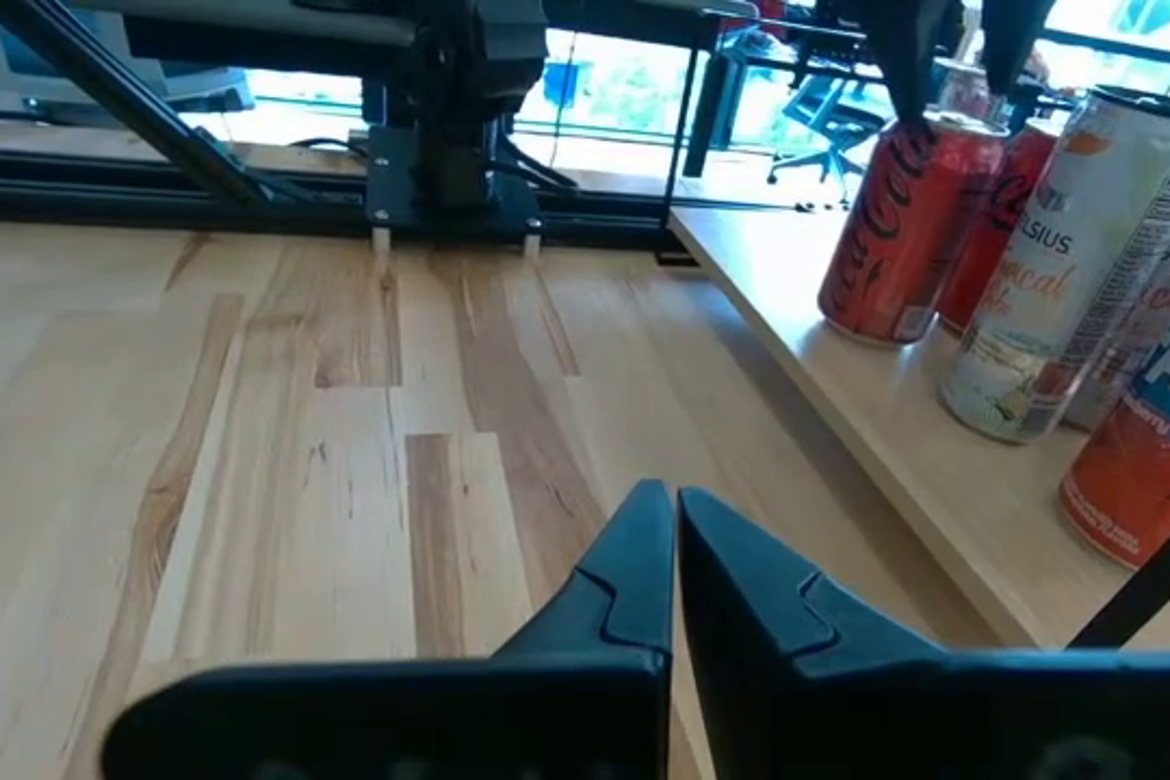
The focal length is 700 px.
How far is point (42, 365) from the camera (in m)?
0.335
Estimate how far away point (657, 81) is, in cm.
336.9
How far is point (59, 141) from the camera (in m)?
0.531
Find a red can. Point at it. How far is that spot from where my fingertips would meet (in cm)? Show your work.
Where the fingertips would meet: pixel (689, 511), depth ~ 10.9 cm
Red can: pixel (934, 163), depth ~ 35.3 cm
Forward = object depth - fingertip depth = 35.3 - 10.9 = 24.4 cm
Right of the fingertips ~ 14.8 cm
Down from the fingertips ~ -13.4 cm
Distance = sqrt(forward**2 + right**2 + down**2) = sqrt(24.4**2 + 14.8**2 + (-13.4)**2) = 31.5 cm
